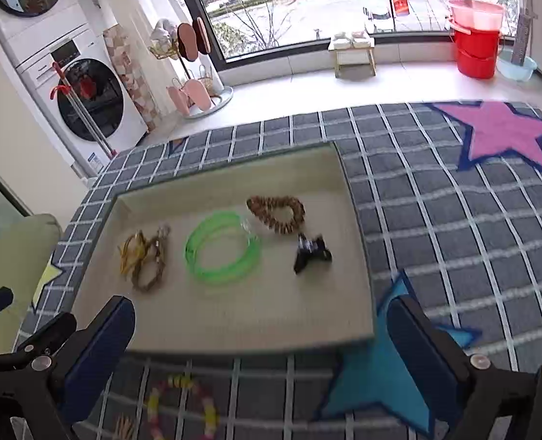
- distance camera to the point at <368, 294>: 20 cm
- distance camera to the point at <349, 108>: 40 cm
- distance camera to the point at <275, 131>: 41 cm
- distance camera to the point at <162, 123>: 189 cm
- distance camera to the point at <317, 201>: 30 cm
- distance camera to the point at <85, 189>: 106 cm
